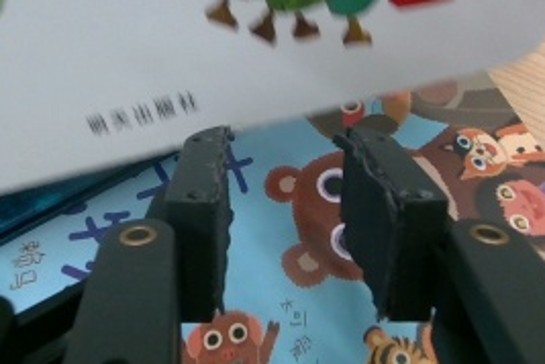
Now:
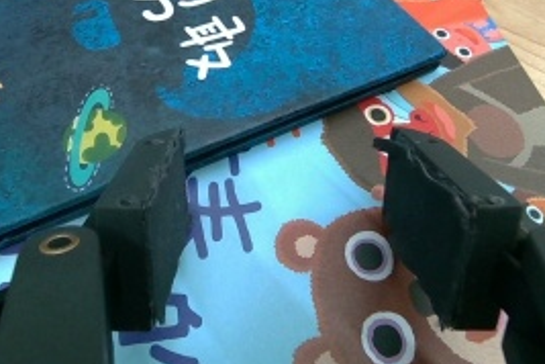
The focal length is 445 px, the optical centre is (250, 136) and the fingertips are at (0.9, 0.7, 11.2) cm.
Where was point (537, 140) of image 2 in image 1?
[468, 86]
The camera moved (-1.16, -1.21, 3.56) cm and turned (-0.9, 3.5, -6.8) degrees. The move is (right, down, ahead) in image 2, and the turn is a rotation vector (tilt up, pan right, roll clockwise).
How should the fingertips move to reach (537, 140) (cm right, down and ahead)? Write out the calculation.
In image 1: (468, 86)
Lens distortion: small
Corrected for the turn = (468, 86) rotated by (0.9, -3.5, 6.8) degrees = (440, 104)
Disparity in x = 440 − 537 = -97 px
Pixels from centre = 440 − 250 = 190 px
Depth = (focal length × move right − pixels from centre × move ahead) / disparity = (445 × (-1.16) − 190 × 3.56) / (-97) = (-516.2 − 676.4) / (-97) = -1192.6 / (-97) = 12.3 cm
Right of the camera = (x − centre x) × depth / focal length = (537 − 250) × 12.3 / 445 = 7.9 cm
Down from the camera = (y − centre y) × depth / focal length = (140 − 136) × 12.3 / 445 = 0.1 cm
From the fingertips = (right, down, depth) − fingertips = (7.9, 0.1, 12.3) − (0.9, 0.7, 11.2) = (7.0, -0.6, 1.1) cm
Between the fingers? no
